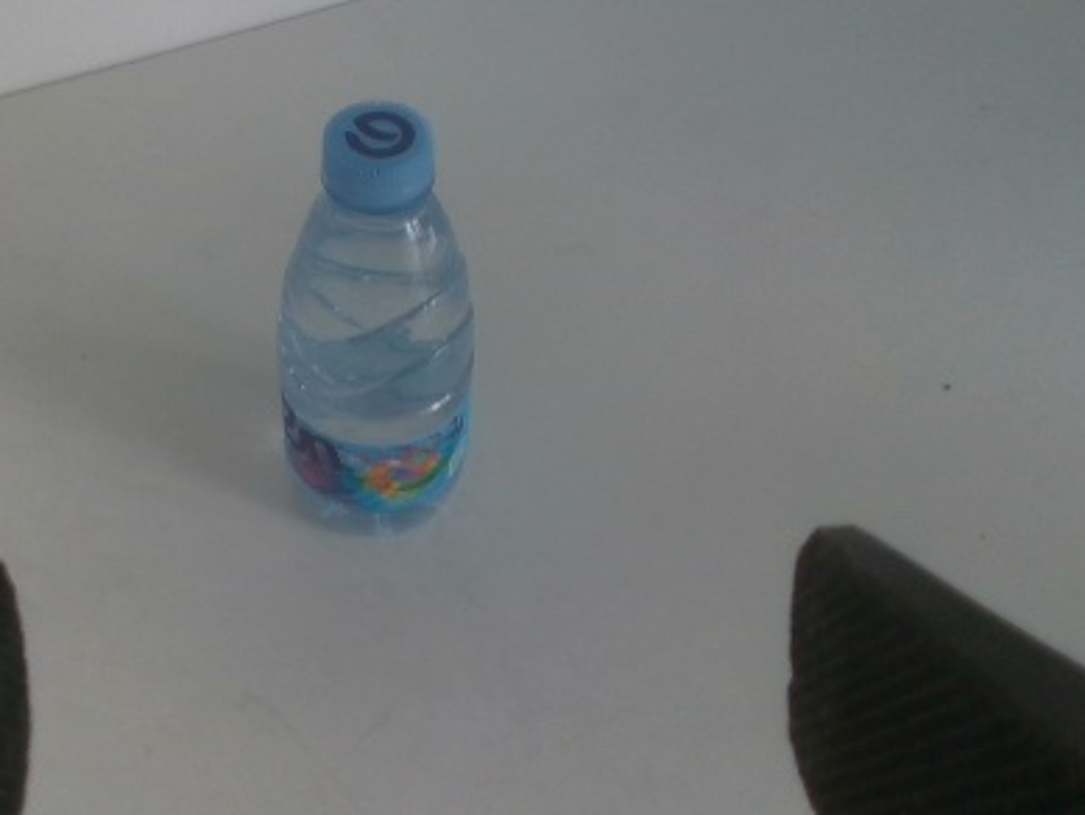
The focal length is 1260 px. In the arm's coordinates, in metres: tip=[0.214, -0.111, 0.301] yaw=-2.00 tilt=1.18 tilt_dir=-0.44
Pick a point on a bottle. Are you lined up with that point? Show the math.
Bottle: at (380, 327)
Where the gripper would land if lowered vertically: below the picture
Gap right in the picture ≈ -0.001 m
Gap up in the picture ≈ 0.190 m
Picture right, in the arm's axes = (cos(yaw), sin(yaw)) = (cos(-2.00), sin(-2.00)) = (-0.416, -0.909)
Picture up, in the arm's axes = (-sin(yaw), cos(yaw)) = (0.909, -0.416)
Move = gap right * picture right + gap up * picture up = -0.001 * (-0.416, -0.909) + 0.190 * (0.909, -0.416) = (0.173, -0.078) m
New position = tip + move = (0.214, -0.111) + (0.173, -0.078) = (0.387, -0.189) m
Distance to move = sqrt(0.173^2 + (-0.078)^2) = 0.190 m
Lined up (within 0.02 m)? 0.190 >= 0.02, so no
